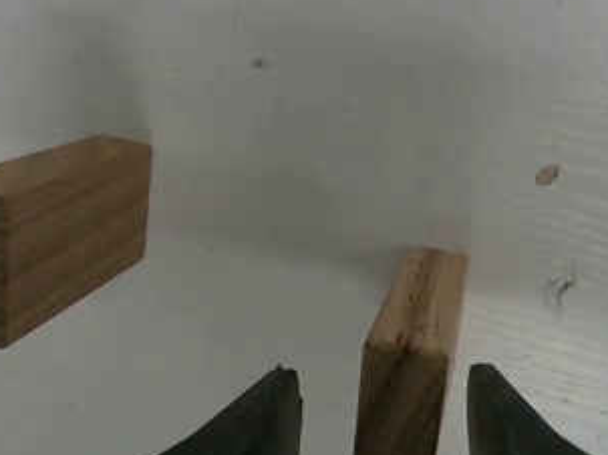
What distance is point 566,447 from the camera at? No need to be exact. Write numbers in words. four inches
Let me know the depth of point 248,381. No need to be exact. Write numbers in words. eight inches
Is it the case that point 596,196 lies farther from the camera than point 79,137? no
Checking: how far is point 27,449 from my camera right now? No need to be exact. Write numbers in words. nine inches
